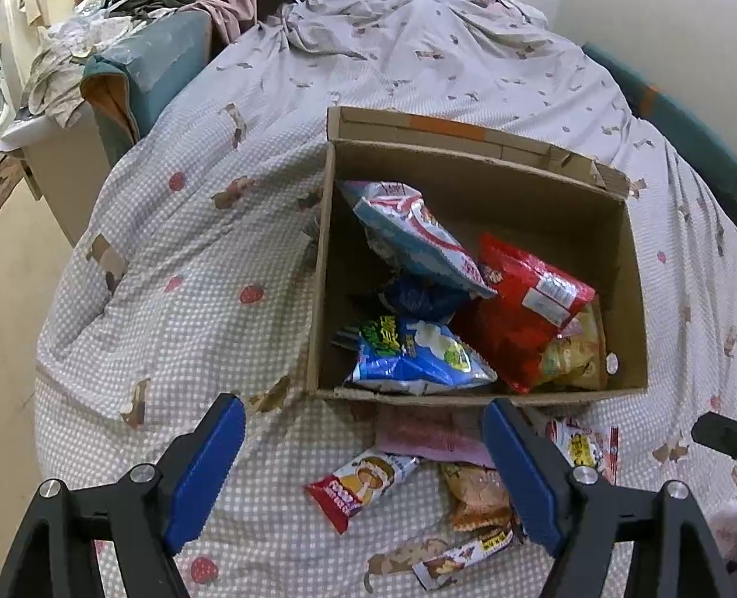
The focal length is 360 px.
The distance from the white-and-blue bag seen at x=412, y=235 to the red bag seen at x=529, y=305 is 11.1 cm.
The distance from the pink flat pack seen at x=430, y=436 to the orange packet seen at x=477, y=498 is 6.2 cm.
The distance from the blue bag seen at x=412, y=358 to the point at x=266, y=442 is 12.7 cm.
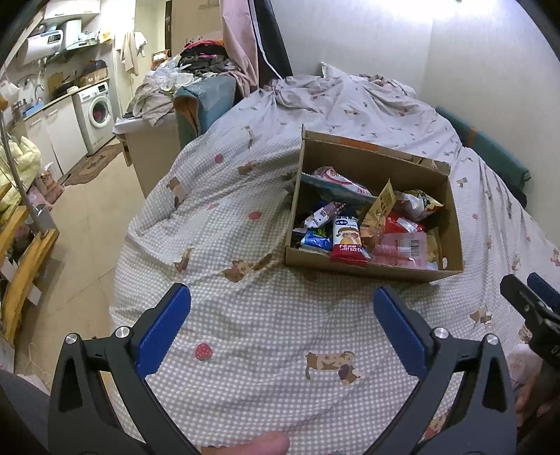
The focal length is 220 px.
The distance from the point at x=308, y=210 to the point at x=110, y=225 is 127.7 cm.
The distance from the checked bedspread seen at x=245, y=217 to the point at x=291, y=145 is 27.1 cm.
The distance from the point at x=295, y=393 to the point at x=176, y=99 is 56.5 cm.
